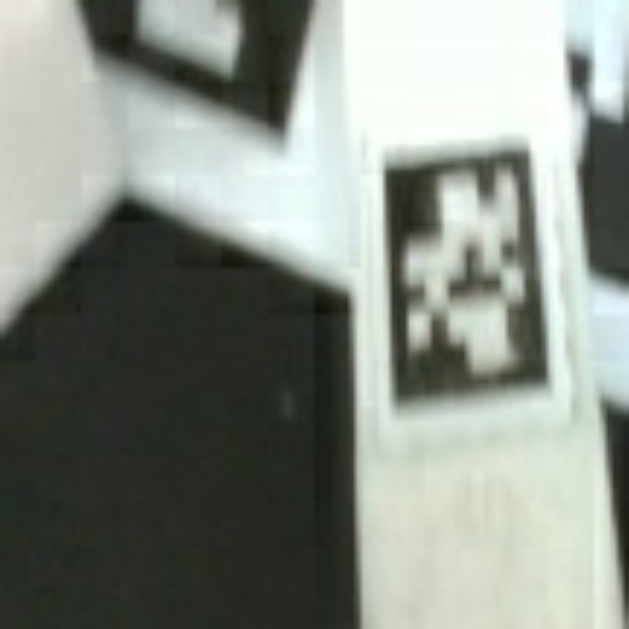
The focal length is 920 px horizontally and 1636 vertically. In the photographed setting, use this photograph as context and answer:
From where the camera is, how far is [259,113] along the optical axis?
0.161 meters

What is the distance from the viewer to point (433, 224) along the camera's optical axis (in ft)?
0.390

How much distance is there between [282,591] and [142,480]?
0.025 m

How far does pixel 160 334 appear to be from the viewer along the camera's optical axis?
6.00 inches

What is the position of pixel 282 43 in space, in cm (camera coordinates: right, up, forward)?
(-0.6, 2.7, 16.4)

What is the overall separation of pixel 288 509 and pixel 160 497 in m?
0.020

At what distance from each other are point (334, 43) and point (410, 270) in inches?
2.03

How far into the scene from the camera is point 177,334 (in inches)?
5.99

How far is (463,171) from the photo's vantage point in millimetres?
120

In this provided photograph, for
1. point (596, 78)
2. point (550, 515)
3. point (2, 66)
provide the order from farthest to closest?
point (596, 78) → point (2, 66) → point (550, 515)

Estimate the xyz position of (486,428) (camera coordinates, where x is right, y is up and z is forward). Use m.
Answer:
(0.021, -0.008, 0.111)

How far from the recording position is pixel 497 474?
109 millimetres

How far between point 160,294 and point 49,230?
1.8cm

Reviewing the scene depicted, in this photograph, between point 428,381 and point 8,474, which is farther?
point 8,474

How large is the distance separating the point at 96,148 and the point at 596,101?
0.083 m

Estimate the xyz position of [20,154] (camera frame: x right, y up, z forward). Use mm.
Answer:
(-43, 13, 143)

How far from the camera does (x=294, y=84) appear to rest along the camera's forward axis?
161 mm

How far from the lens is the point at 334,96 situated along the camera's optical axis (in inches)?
6.30

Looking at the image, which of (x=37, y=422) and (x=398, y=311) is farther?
(x=37, y=422)

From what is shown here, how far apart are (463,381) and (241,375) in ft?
0.155

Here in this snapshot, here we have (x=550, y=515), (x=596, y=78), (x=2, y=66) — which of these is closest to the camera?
(x=550, y=515)

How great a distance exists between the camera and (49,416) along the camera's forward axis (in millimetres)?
151

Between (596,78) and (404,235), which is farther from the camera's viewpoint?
(596,78)
